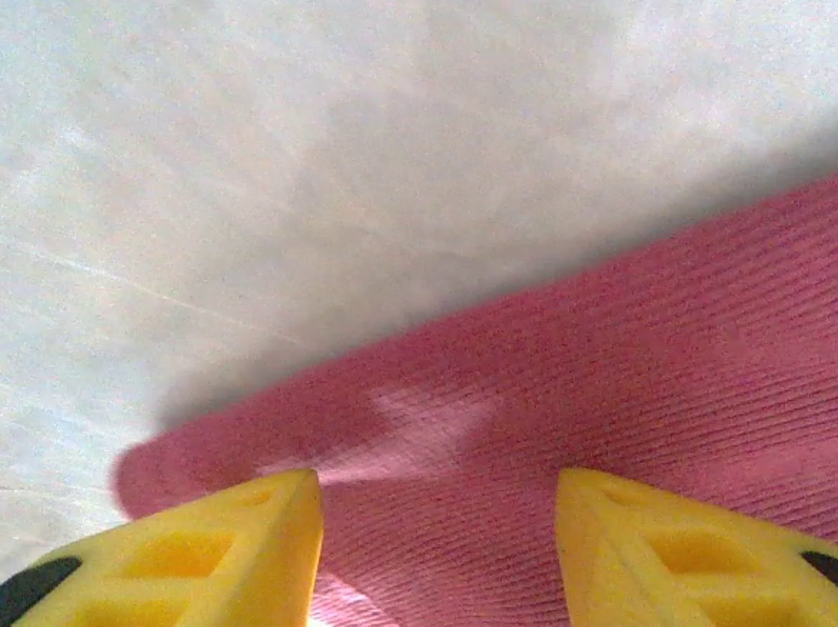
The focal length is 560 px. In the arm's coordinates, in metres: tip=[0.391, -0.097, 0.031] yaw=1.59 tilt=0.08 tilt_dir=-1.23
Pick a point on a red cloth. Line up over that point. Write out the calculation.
Red cloth: at (717, 366)
Spot straight below the gripper: (441, 467)
Offset right in the picture ≈ 0.040 m
Offset up in the picture ≈ 0.024 m
Picture right, in the arm's axes = (cos(yaw), sin(yaw)) = (cos(1.59), sin(1.59)) = (-0.019, 1.000)
Picture up, in the arm's axes = (-sin(yaw), cos(yaw)) = (-1.000, -0.019)
Move = offset right × picture right + offset up × picture up = 0.040 × (-0.019, 1.000) + 0.024 × (-1.000, -0.019) = (-0.025, 0.040) m
Goal = tip + move = (0.391, -0.097) + (-0.025, 0.040) = (0.366, -0.057) m
Distance to move = √((-0.025)² + 0.040²) = 0.047 m
Lined up to begin with (within 0.02 m)? 0.047 ≥ 0.02, so no
